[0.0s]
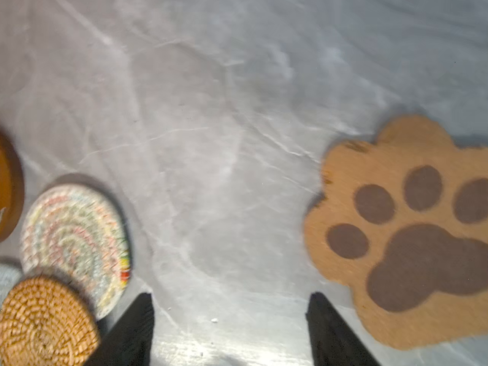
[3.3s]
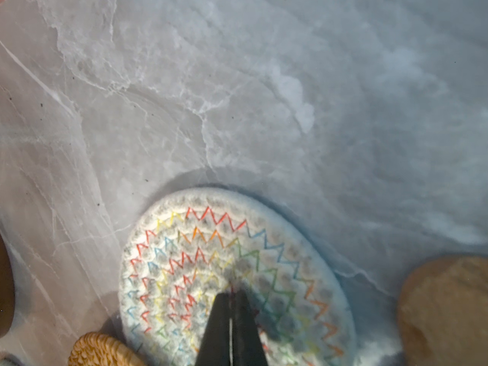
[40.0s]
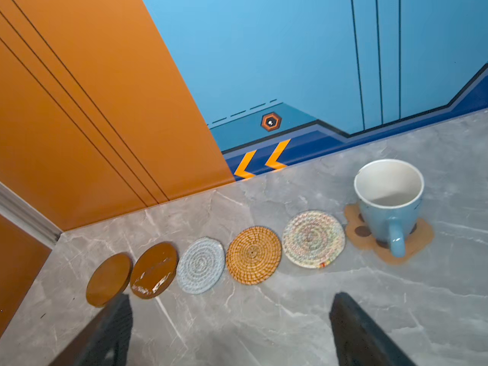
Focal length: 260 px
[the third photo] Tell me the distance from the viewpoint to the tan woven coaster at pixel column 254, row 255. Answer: 48.5 centimeters
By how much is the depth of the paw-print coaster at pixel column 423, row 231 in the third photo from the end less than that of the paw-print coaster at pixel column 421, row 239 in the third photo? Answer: 24.6 centimeters
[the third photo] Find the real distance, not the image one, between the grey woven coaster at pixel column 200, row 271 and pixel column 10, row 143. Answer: 53.9 centimeters
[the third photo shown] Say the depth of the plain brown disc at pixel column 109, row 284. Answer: 56.0 centimeters
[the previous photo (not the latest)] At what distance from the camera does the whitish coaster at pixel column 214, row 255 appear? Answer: 10.1 centimeters
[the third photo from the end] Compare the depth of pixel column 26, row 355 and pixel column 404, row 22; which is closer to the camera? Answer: Pixel column 404, row 22
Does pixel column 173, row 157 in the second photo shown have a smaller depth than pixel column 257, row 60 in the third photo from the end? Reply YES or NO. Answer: YES
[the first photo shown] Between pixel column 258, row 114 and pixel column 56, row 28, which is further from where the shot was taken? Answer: Pixel column 56, row 28
